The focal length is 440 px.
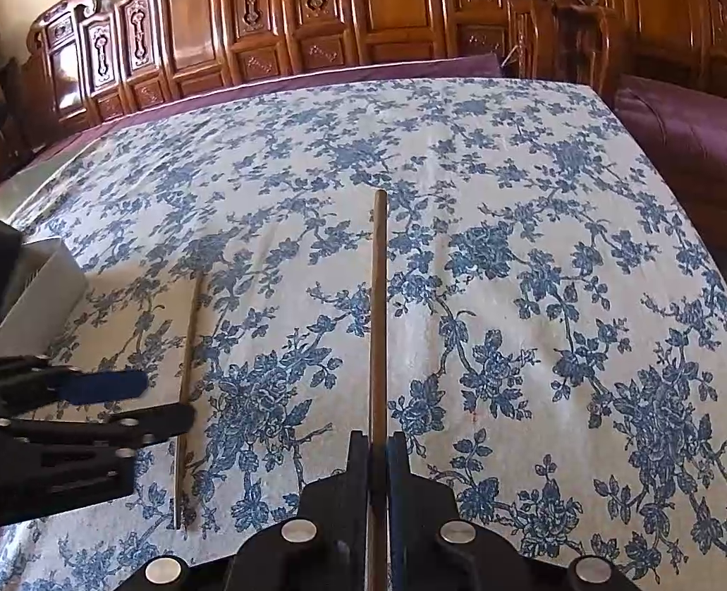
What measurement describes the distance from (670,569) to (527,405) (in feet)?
0.386

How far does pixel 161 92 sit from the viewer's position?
1390 mm

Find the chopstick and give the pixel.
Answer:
[378,315]

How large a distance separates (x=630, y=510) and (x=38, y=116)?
2.406 metres

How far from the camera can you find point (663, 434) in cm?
18.2

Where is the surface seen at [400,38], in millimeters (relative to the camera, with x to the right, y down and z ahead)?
(105, -783, 1149)

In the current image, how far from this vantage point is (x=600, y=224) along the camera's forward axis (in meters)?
0.315

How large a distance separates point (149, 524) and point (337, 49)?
1.356 metres

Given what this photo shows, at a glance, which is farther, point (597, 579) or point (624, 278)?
point (624, 278)

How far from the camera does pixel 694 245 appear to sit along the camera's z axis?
0.930 feet

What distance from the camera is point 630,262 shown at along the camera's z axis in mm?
280

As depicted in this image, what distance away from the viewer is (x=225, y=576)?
0.225 ft

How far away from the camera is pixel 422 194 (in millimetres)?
377

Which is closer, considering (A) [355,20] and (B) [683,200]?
(B) [683,200]

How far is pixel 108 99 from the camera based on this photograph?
144.2 cm

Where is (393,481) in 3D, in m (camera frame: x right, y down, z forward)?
(0.007, 0.044, 0.096)

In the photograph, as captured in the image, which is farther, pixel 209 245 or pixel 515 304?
pixel 209 245

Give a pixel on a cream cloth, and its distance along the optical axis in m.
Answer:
(521, 301), 0.267 m

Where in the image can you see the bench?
(726, 137)

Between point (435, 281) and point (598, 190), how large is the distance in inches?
7.89
